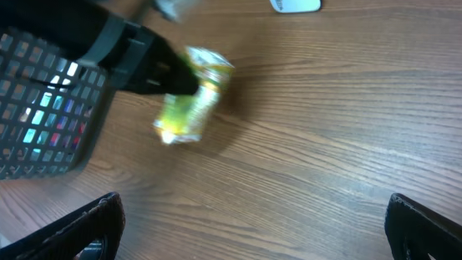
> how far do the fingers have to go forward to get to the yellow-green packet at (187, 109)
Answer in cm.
24.9cm
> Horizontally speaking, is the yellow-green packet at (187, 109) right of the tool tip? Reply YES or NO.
NO
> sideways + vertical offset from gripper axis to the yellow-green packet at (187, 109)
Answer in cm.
8.7cm left, then 7.8cm down
